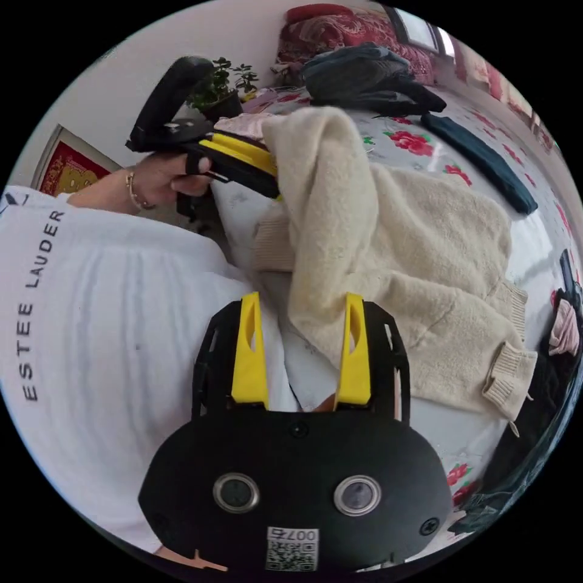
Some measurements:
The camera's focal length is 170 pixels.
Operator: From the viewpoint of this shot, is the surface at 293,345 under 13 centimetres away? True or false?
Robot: False.
